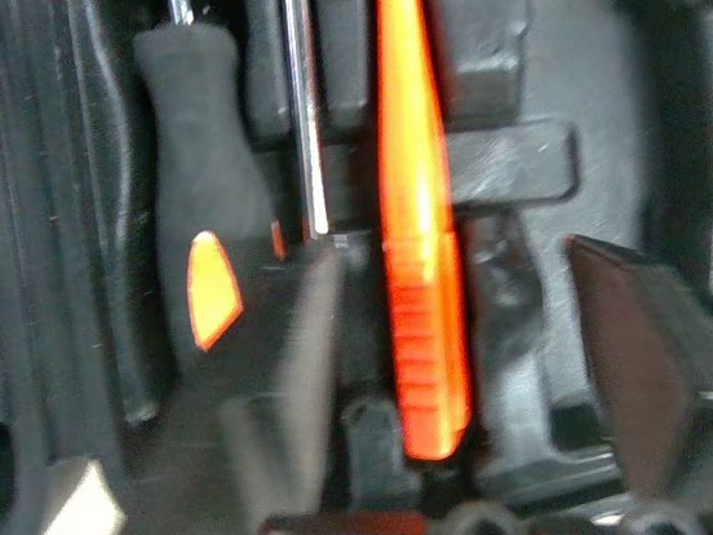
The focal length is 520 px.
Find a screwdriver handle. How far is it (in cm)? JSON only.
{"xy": [213, 191], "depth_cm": 9.1}
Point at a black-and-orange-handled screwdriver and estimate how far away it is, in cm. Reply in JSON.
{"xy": [423, 269], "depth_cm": 10.1}
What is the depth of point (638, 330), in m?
0.077
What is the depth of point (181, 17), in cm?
9.6
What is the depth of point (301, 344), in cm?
7.6
